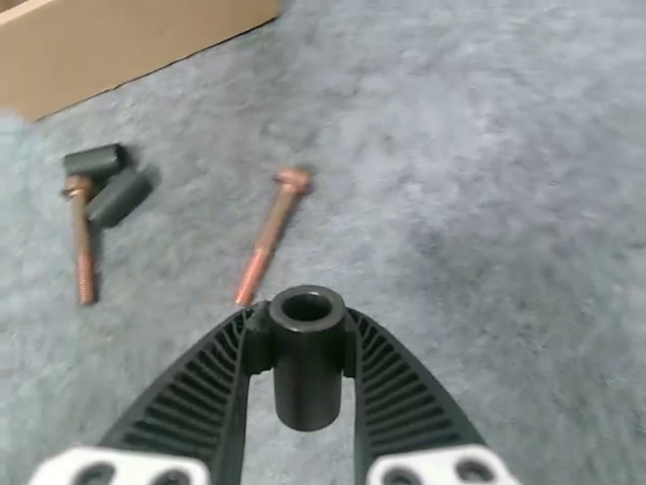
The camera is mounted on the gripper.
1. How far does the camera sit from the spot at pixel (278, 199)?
About 0.235 m.
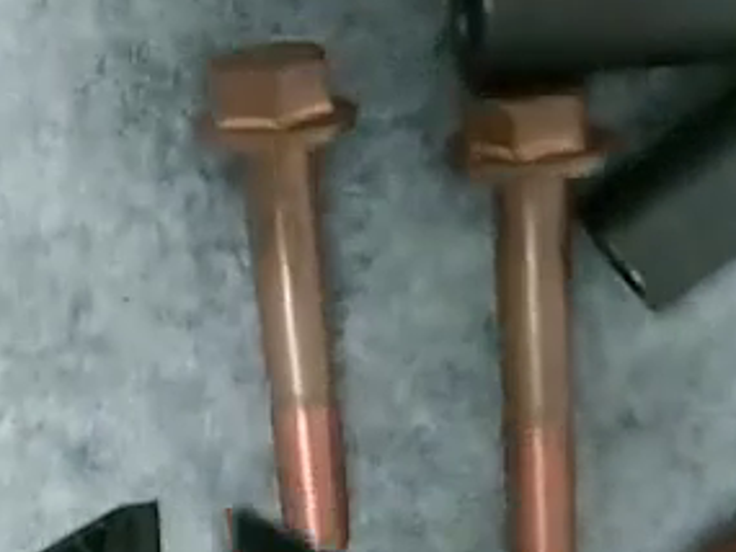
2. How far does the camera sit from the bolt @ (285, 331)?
About 0.157 m.
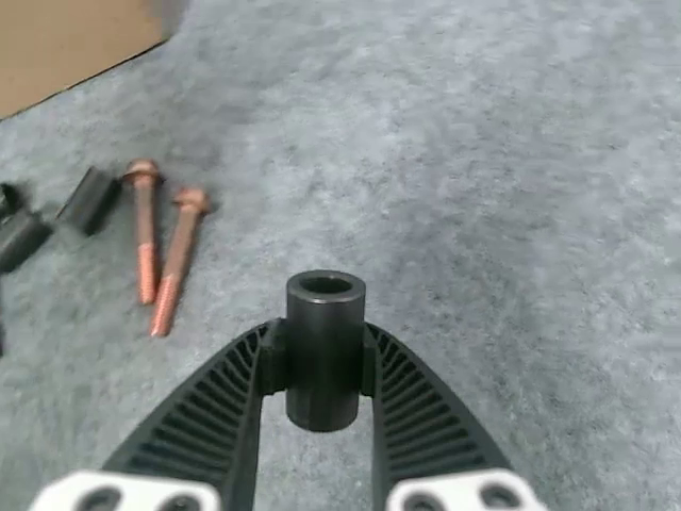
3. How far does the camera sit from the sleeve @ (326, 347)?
About 0.117 m.
